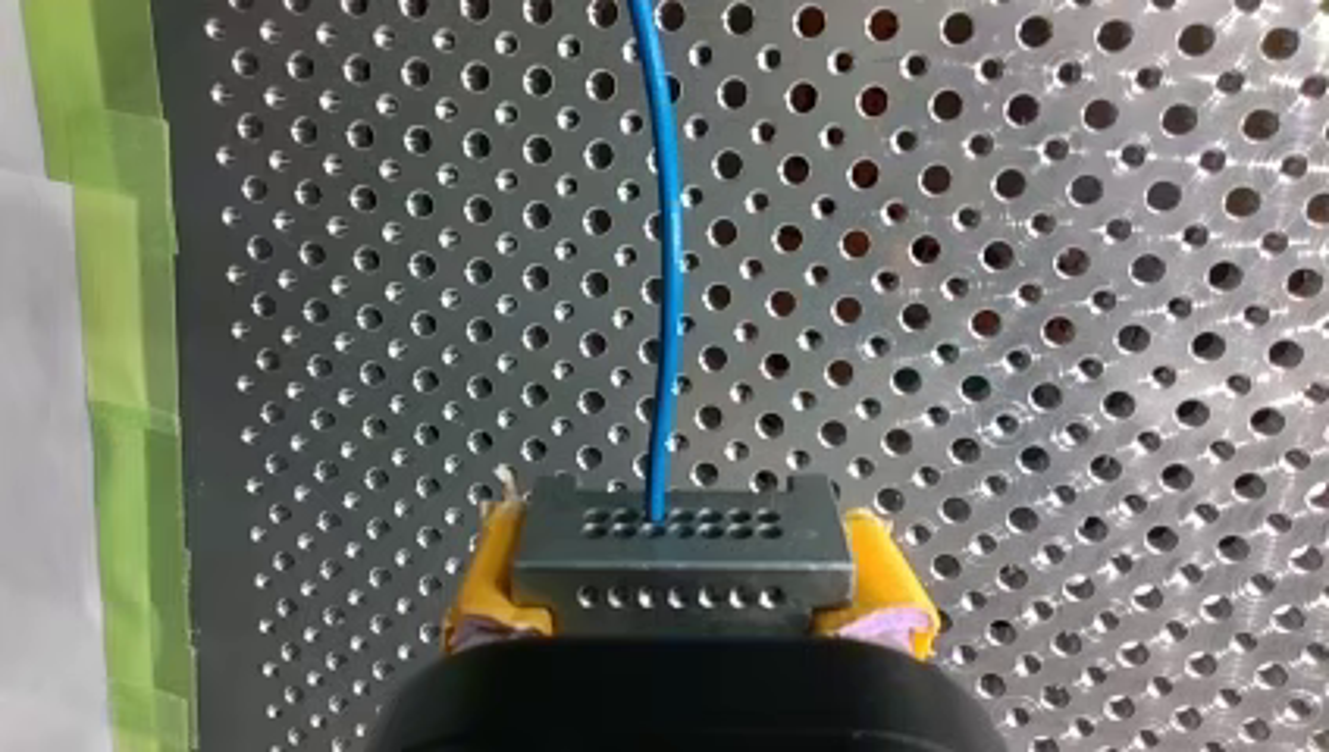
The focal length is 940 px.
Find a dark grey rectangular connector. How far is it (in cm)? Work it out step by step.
Position in the image: (731, 571)
Edge pixels: (518, 556), (850, 556)
Apparent size = 850 - 518 = 332 px
Real size ~ 4.3 cm
Distance = focal length * real size / apparent size = 940 * 4.3 / 332 = 12.2 cm
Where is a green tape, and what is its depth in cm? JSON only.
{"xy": [89, 36], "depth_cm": 31.7}
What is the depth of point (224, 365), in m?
0.344
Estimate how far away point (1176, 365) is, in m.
0.272
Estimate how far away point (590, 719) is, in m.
0.083
